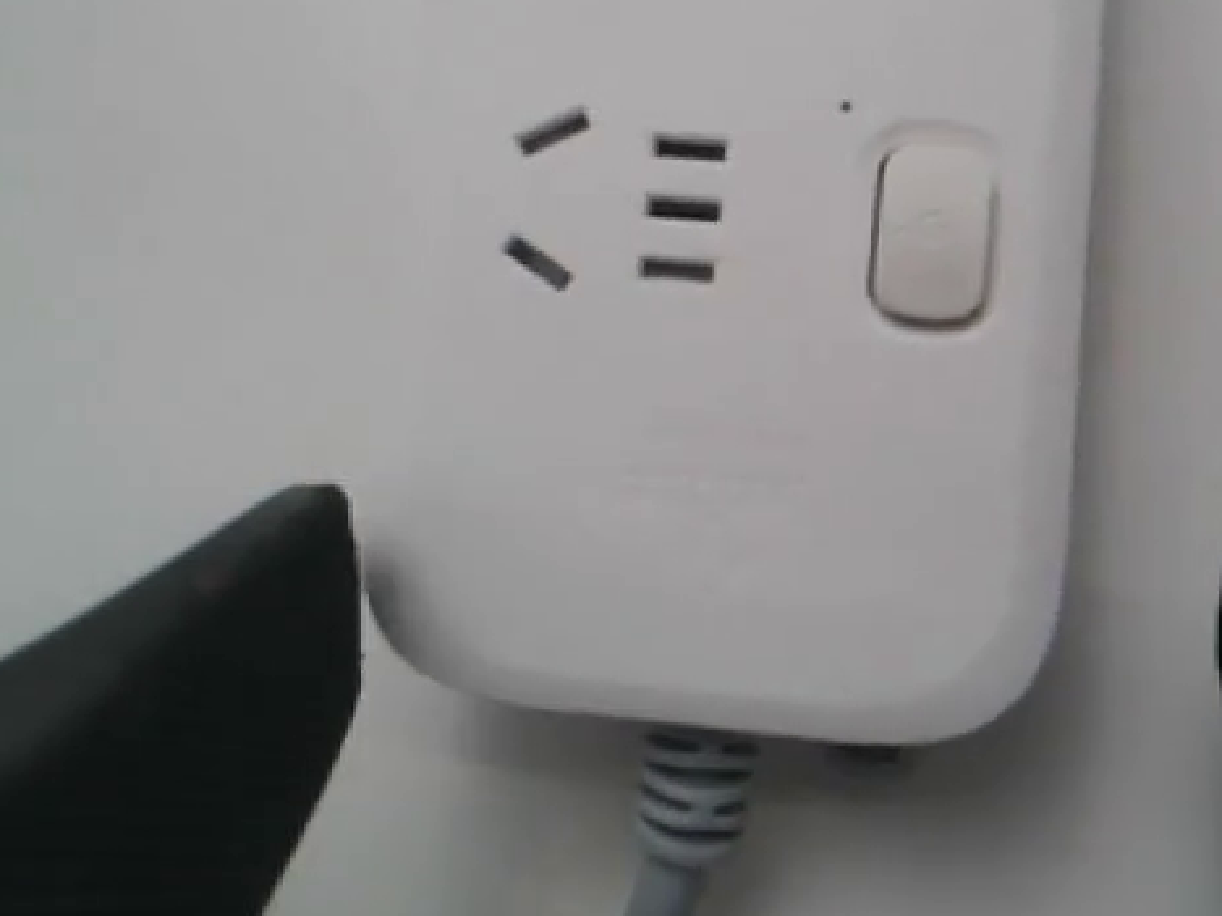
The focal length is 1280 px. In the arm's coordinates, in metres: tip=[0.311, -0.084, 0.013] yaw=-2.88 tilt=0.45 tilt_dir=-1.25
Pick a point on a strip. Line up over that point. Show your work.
Strip: at (739, 393)
Where the gripper would land: (801, 621)
Gap right in the image: about -0.007 m
Gap up in the image: about 0.021 m
Image right, in the arm's axes = (cos(yaw), sin(yaw)) = (cos(-2.88), sin(-2.88)) = (-0.966, -0.259)
Image up, in the arm's axes = (-sin(yaw), cos(yaw)) = (0.259, -0.966)
Move = gap right * image right + gap up * image up = -0.007 * (-0.966, -0.259) + 0.021 * (0.259, -0.966) = (0.012, -0.018) m
Target = tip + move = (0.311, -0.084) + (0.012, -0.018) = (0.323, -0.102) m
Length of the move = sqrt(0.012^2 + (-0.018)^2) = 0.022 m
Lined up to begin with (within 0.02 m)? 0.022 >= 0.02, so no
